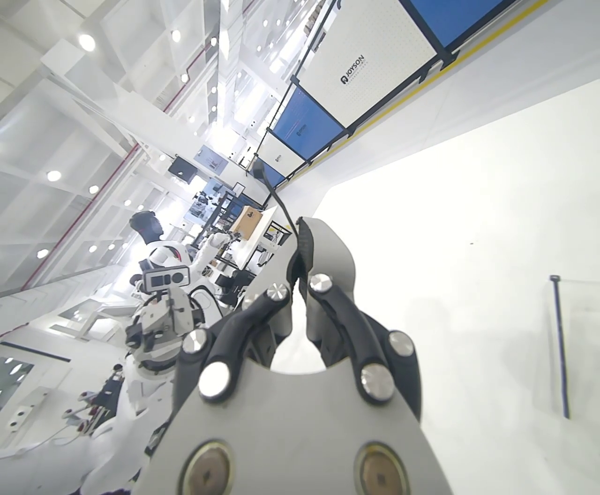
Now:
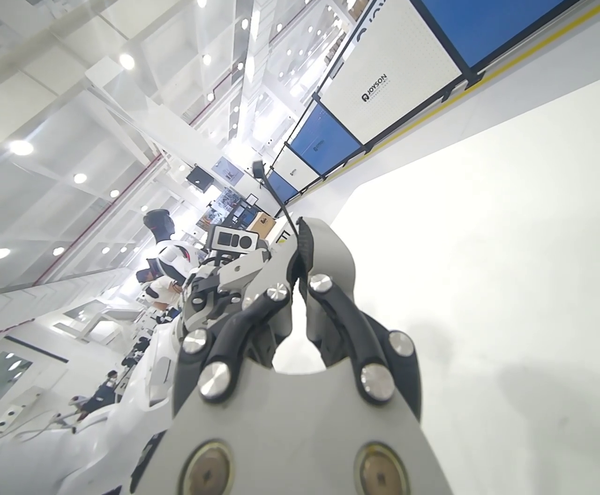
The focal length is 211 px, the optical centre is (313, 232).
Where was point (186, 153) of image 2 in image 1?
[164, 144]
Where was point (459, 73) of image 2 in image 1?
[434, 53]
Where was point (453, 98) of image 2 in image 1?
[430, 79]
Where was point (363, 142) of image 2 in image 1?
[345, 126]
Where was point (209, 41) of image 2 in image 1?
[176, 14]
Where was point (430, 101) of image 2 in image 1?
[407, 82]
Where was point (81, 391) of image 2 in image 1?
[88, 387]
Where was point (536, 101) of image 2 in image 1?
[503, 87]
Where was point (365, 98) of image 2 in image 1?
[344, 80]
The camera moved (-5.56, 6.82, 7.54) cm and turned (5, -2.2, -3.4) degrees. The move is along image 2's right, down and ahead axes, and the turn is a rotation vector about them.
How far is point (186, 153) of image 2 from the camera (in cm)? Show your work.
In image 1: (164, 144)
Lens distortion: small
Corrected for the turn = (164, 144) rotated by (-5, 2.2, 3.4) degrees = (185, 159)
Disparity in y = 159 - 153 = 6 px, too small to triangulate
Depth ≈ 380.6 cm
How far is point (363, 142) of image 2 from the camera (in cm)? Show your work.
In image 1: (345, 126)
Lens distortion: small
Corrected for the turn = (345, 126) rotated by (-5, 2.2, 3.4) degrees = (357, 150)
Disparity in y = 150 - 142 = 8 px, too small to triangulate
Depth ≈ 317.8 cm
